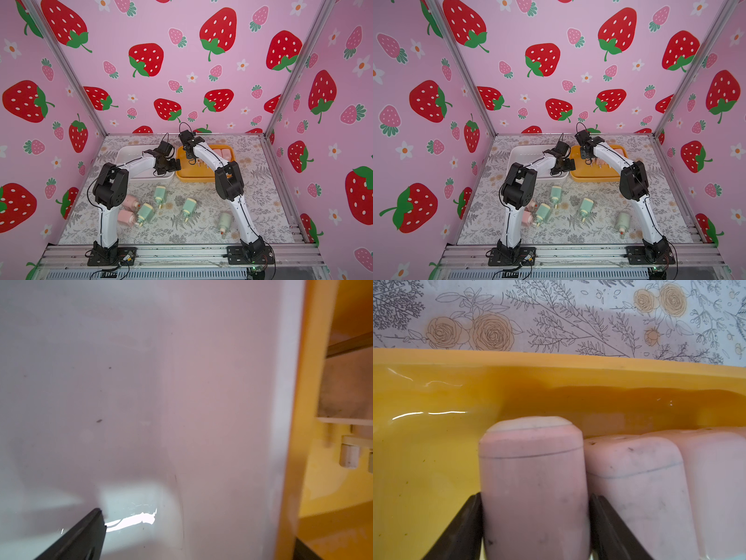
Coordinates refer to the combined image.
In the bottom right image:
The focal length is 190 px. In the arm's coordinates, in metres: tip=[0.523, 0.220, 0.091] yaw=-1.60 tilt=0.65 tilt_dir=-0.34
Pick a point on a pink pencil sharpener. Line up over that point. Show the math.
Pink pencil sharpener: pixel (533, 458)
Going straight down, the gripper lands at: (534, 509)
Error right in the image ≈ -0.006 m
Error up in the image ≈ 0.025 m
Image right, in the arm's axes = (cos(yaw), sin(yaw)) = (cos(-1.60), sin(-1.60)) = (-0.029, -1.000)
Image up, in the arm's axes = (-sin(yaw), cos(yaw)) = (1.000, -0.029)
Move = error right × image right + error up × image up = -0.006 × (-0.029, -1.000) + 0.025 × (1.000, -0.029) = (0.025, 0.005) m
Target = tip + move = (0.523, 0.220) + (0.025, 0.005) = (0.548, 0.225) m
Length of the move = √(0.025² + 0.005²) = 0.025 m
Lined up before the move (within 0.02 m)? 0.025 ≥ 0.02, so no
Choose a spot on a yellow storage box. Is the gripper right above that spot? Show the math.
Yellow storage box: pixel (471, 359)
Going straight down, the gripper lands at: (534, 509)
Error right in the image ≈ -0.034 m
Error up in the image ≈ 0.069 m
Image right, in the arm's axes = (cos(yaw), sin(yaw)) = (cos(-1.60), sin(-1.60)) = (-0.029, -1.000)
Image up, in the arm's axes = (-sin(yaw), cos(yaw)) = (1.000, -0.029)
Move = error right × image right + error up × image up = -0.034 × (-0.029, -1.000) + 0.069 × (1.000, -0.029) = (0.070, 0.032) m
Target = tip + move = (0.523, 0.220) + (0.070, 0.032) = (0.593, 0.252) m
Length of the move = √(0.070² + 0.032²) = 0.077 m
Lined up (within 0.02 m)? 0.077 ≥ 0.02, so no
